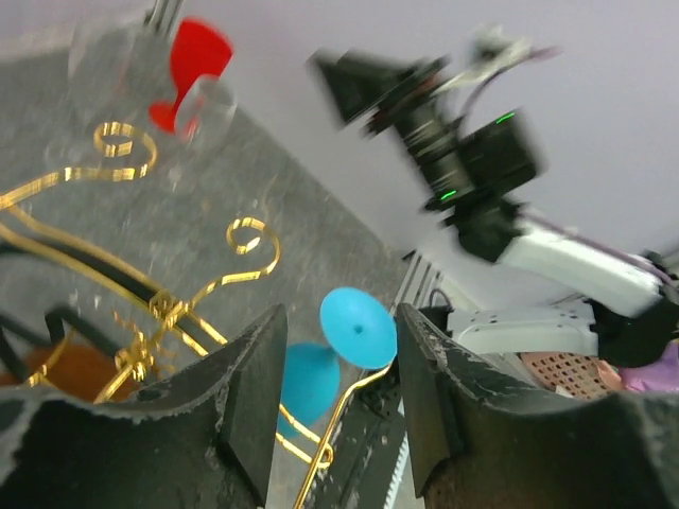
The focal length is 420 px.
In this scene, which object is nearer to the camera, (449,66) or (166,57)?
(449,66)

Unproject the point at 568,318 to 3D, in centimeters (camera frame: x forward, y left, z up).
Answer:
(54.4, -29.3, -8.6)

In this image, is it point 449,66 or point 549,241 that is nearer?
point 549,241

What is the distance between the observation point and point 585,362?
882mm

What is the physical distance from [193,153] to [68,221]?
246 mm

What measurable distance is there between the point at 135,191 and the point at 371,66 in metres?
0.402

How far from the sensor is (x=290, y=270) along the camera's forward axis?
2.296ft

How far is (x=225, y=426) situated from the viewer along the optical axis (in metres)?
0.069

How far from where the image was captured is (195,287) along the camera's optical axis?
0.577 metres

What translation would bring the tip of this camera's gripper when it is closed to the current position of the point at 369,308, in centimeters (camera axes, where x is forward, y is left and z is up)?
(20.9, -2.3, -2.8)

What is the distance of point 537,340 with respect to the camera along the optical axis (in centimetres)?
56.1

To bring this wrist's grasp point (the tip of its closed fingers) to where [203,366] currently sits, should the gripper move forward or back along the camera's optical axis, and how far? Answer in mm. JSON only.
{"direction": "back", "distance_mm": 59}

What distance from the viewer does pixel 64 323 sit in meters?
0.453

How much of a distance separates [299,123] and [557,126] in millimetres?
498

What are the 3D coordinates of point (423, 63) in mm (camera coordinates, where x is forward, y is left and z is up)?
(373, -70, 173)

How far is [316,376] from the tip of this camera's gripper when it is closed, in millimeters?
243

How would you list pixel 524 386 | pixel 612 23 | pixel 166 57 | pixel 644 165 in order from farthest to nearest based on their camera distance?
pixel 166 57
pixel 644 165
pixel 612 23
pixel 524 386

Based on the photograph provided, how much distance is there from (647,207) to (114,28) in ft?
2.786

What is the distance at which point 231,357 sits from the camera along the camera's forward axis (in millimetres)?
95

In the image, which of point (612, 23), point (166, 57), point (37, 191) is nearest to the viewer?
point (37, 191)

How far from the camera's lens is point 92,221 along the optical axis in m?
0.537

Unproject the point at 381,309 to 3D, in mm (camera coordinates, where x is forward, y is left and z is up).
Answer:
(363, -31, -48)

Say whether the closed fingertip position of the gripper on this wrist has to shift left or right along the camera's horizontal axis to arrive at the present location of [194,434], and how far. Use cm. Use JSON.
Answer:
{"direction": "left", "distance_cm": 1.8}

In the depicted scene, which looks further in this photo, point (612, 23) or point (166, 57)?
point (166, 57)

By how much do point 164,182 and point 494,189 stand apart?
48.8 cm

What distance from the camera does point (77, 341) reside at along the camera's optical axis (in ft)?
1.468

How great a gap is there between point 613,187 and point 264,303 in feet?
2.084
